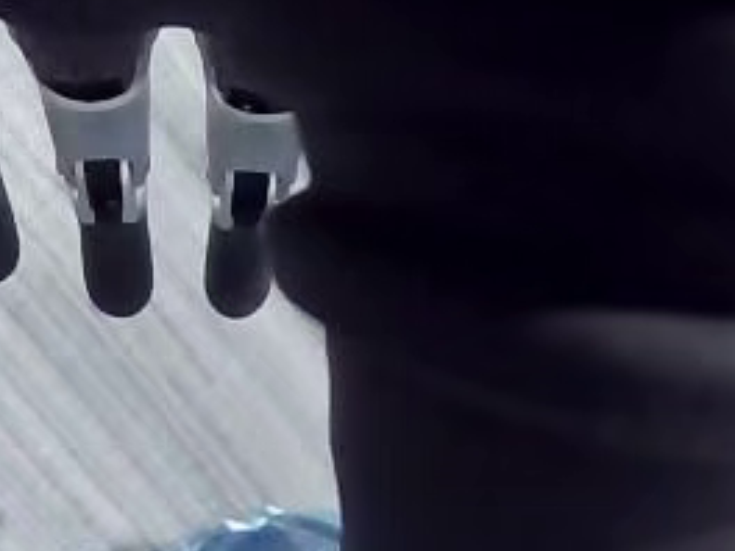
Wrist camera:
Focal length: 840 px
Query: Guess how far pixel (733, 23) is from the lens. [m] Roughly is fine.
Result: The depth is 0.05 metres.
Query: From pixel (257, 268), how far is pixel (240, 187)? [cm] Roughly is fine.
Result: About 2 centimetres apart.
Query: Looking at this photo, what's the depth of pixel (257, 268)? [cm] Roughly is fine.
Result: Approximately 18 centimetres.
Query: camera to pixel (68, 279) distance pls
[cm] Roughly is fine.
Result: Pixel (68, 279) sits about 63 centimetres away.
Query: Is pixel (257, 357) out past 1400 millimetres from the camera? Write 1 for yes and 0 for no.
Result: 0
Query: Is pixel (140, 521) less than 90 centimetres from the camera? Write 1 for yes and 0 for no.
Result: 1
